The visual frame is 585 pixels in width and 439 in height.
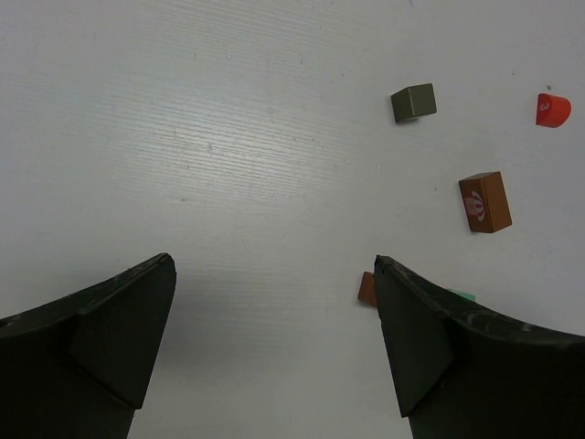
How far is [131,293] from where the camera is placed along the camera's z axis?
0.354 ft

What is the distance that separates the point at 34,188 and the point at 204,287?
15.8 cm

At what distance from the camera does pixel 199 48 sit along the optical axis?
1.025ft

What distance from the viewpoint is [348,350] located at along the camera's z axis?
0.36 metres

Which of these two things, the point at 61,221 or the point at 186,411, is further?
the point at 186,411

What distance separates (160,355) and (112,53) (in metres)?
0.26

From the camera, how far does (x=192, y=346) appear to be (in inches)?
12.65

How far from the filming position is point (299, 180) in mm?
342

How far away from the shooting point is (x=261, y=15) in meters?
0.33

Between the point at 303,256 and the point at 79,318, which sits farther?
the point at 303,256

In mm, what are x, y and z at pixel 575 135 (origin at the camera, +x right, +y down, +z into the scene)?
(358, -108, 438)

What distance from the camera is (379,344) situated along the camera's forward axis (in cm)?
37.3

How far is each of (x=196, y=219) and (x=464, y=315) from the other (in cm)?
26.5

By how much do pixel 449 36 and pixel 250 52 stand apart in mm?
220

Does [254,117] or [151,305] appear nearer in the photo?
[151,305]

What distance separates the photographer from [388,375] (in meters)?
0.38

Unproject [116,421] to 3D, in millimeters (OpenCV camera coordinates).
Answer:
(-47, 56, 100)

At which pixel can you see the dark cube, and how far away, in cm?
[413, 102], 34.0 cm
